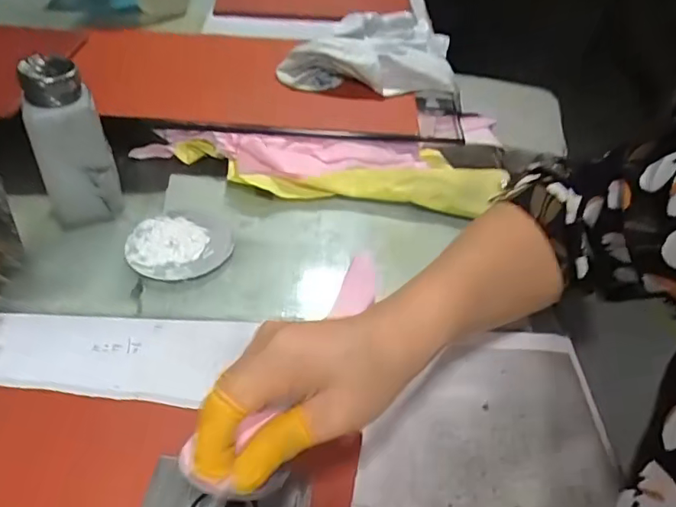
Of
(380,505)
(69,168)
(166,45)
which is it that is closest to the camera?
(380,505)

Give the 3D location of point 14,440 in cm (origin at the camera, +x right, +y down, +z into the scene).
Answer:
(-18.2, 10.6, 30.5)

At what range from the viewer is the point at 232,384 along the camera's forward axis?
0.770 ft

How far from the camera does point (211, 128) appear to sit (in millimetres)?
547

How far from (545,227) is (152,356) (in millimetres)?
270

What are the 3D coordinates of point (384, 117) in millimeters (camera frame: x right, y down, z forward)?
(55, -161, 646)

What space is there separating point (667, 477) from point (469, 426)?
0.445ft

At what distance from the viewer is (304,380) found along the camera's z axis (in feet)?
0.805

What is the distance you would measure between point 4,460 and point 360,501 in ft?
0.640

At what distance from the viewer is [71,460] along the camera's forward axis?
0.300 metres

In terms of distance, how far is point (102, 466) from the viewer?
29.8 centimetres

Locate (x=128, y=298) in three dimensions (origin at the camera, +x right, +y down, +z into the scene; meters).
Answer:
(-0.159, 0.034, 0.414)

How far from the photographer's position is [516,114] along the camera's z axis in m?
1.315

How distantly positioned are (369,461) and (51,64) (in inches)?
14.14

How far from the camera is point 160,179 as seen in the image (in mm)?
532

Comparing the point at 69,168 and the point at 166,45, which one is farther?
the point at 166,45

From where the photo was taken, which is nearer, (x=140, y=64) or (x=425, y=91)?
(x=425, y=91)

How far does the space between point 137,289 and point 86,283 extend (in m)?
0.042

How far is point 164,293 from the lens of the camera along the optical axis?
413 mm

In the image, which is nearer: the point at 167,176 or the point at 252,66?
the point at 167,176

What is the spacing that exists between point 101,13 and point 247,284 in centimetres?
54.7

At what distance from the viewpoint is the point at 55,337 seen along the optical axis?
0.374m

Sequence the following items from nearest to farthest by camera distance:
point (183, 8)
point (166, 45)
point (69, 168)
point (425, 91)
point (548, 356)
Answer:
point (548, 356) < point (69, 168) < point (425, 91) < point (166, 45) < point (183, 8)
